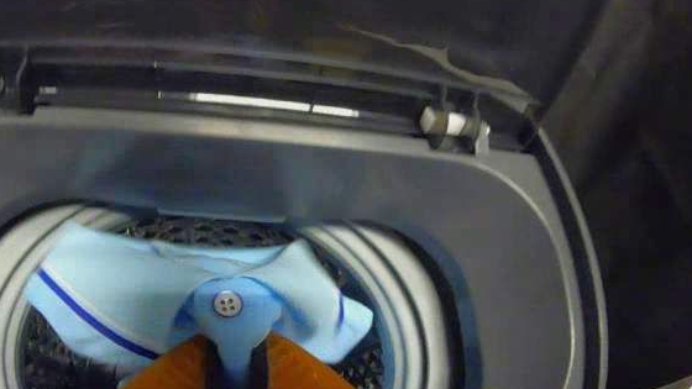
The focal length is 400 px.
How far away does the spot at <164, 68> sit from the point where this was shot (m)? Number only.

0.17

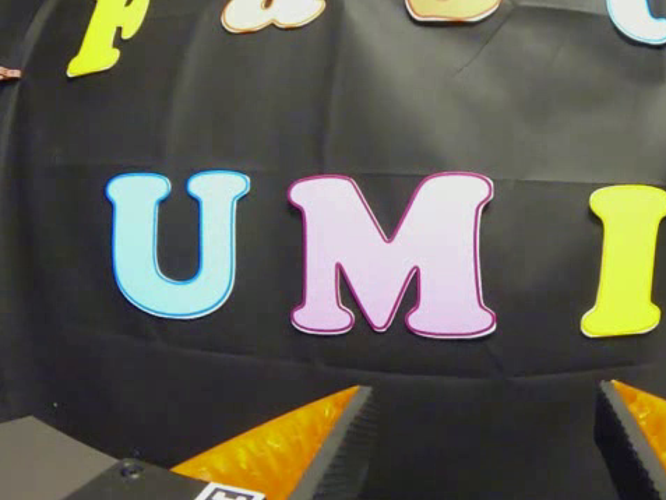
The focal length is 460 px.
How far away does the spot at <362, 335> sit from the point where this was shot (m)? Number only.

0.64

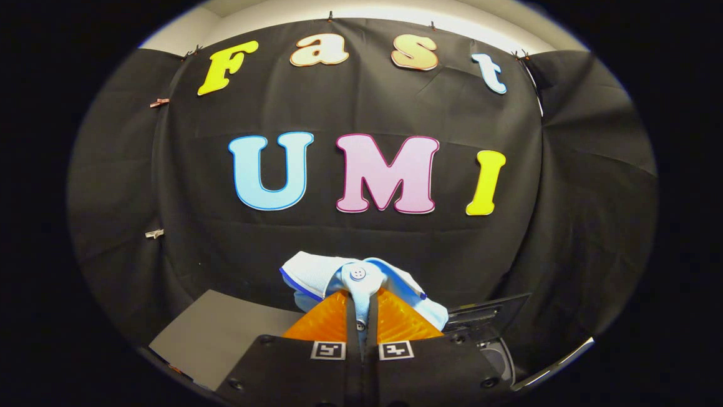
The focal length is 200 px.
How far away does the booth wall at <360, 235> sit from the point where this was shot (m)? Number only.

0.77

